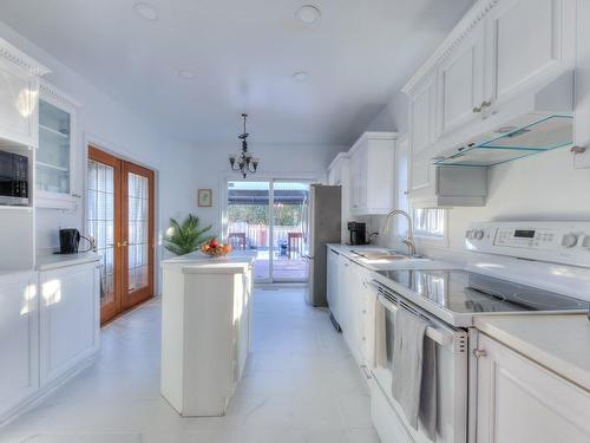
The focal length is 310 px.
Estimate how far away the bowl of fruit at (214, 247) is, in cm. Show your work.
Endpoints: (204, 243), (228, 254)
Actual span ≈ 20.0 cm
Apparent span = √((228 − 204)² + (254 − 243)²) = 26 px
Distance = focal length × actual span ÷ apparent span = 310 × 20.0 ÷ 26 = 238.5 cm
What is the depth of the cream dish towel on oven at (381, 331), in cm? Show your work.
Endpoints: (379, 296), (379, 366)
Actual span ≈ 38.2 cm
Apparent span = 366 − 296 = 70 px
Distance = focal length × actual span ÷ apparent span = 310 × 38.2 ÷ 70 = 169.2 cm
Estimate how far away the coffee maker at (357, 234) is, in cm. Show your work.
Endpoints: (356, 221), (356, 244)
Actual span ≈ 31.9 cm
Apparent span = 244 − 221 = 23 px
Distance = focal length × actual span ÷ apparent span = 310 × 31.9 ÷ 23 = 430.0 cm
